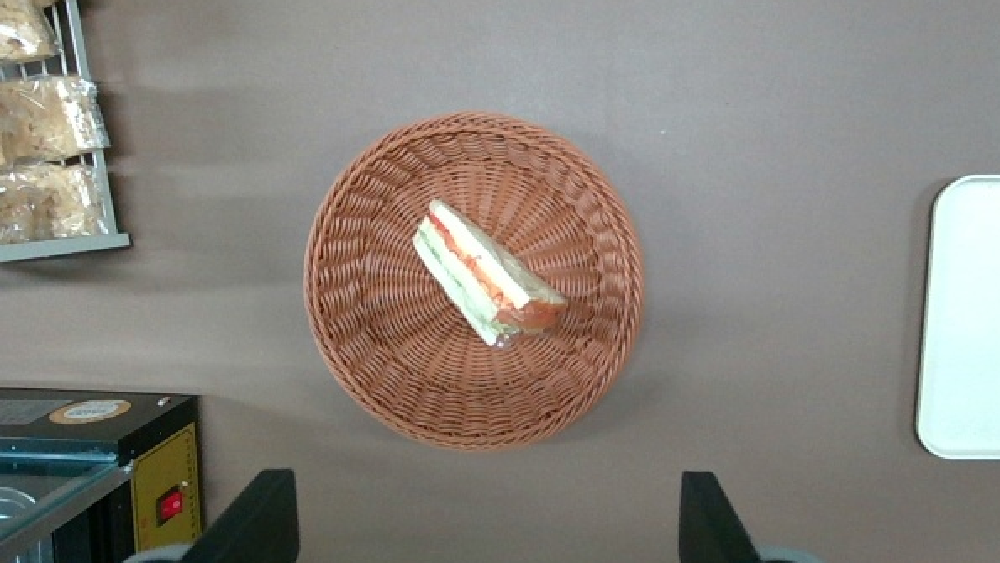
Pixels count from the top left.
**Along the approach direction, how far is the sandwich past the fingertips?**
34.5 cm.

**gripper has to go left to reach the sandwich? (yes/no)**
yes

